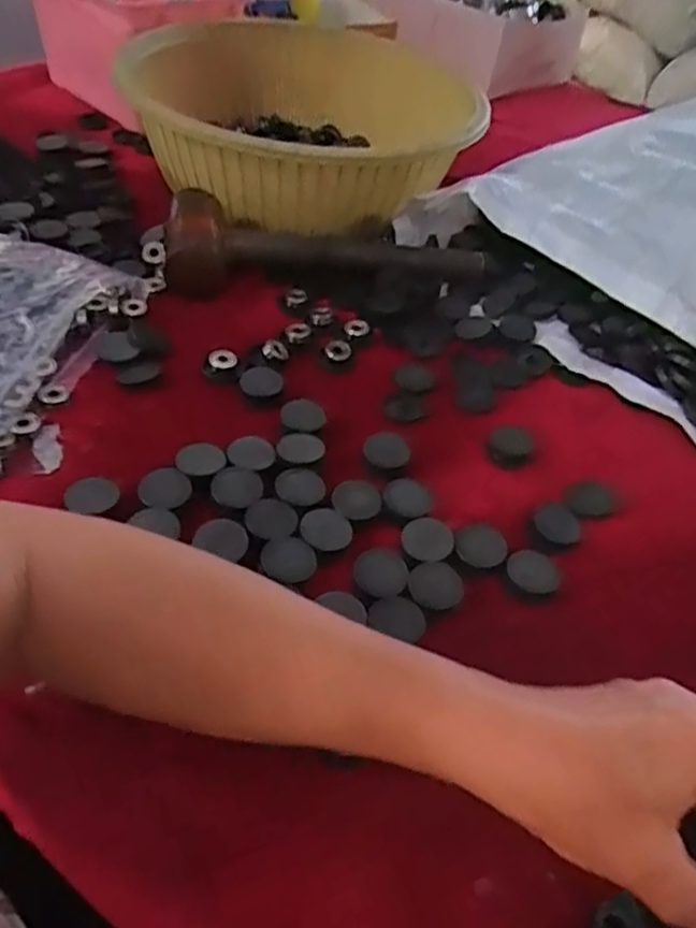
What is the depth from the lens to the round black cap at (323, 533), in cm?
45.5
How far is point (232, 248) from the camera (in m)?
0.644
